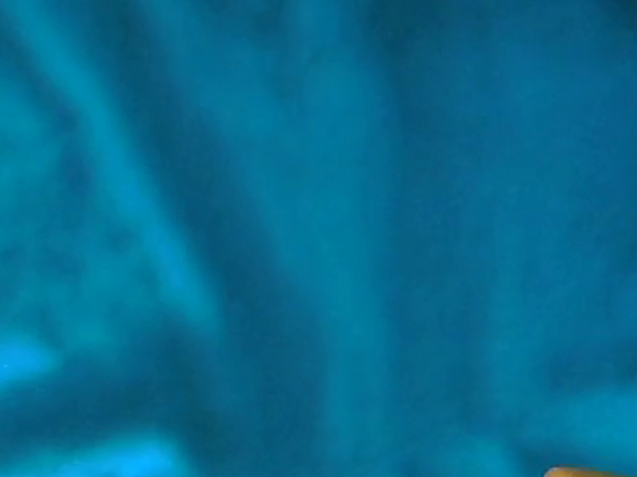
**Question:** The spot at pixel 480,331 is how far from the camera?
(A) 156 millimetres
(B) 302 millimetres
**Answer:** (A) 156 millimetres

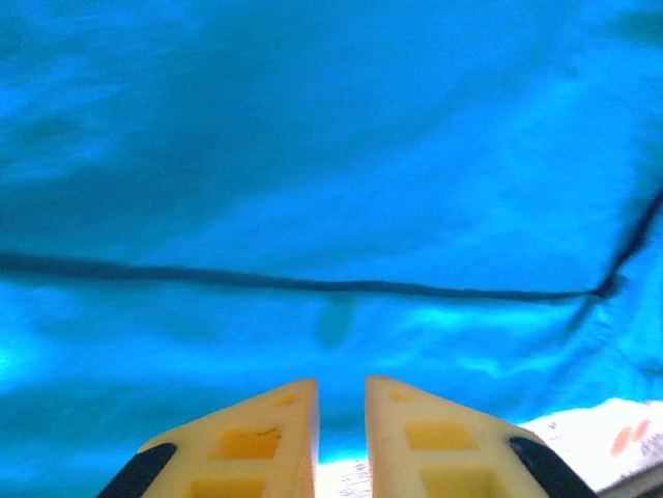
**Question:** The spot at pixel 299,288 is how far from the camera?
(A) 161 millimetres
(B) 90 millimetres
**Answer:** (A) 161 millimetres

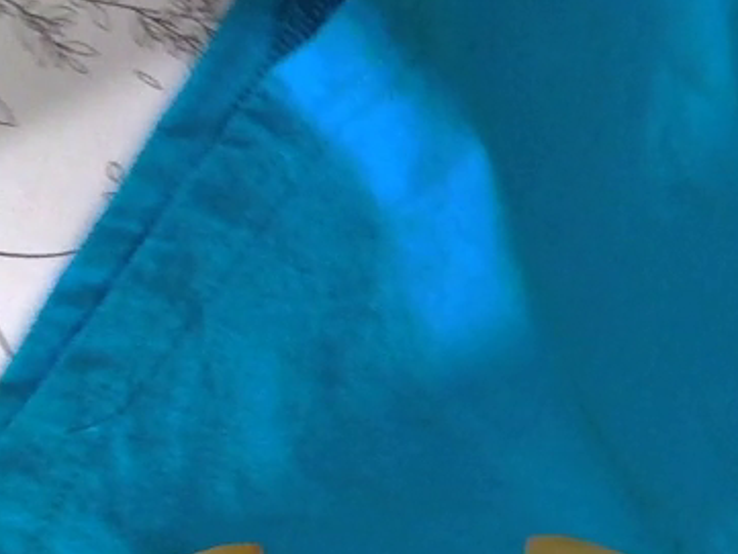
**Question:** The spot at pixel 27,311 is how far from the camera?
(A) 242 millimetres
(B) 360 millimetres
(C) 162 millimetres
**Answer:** (C) 162 millimetres

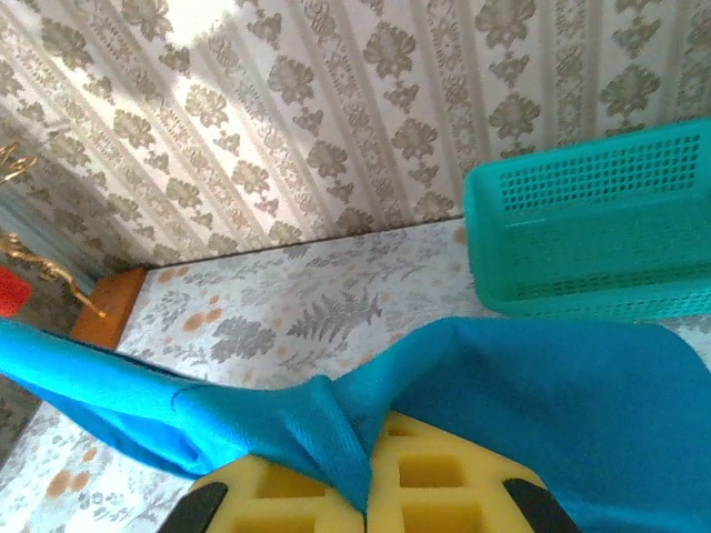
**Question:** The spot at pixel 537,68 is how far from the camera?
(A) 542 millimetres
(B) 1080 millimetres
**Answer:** (A) 542 millimetres

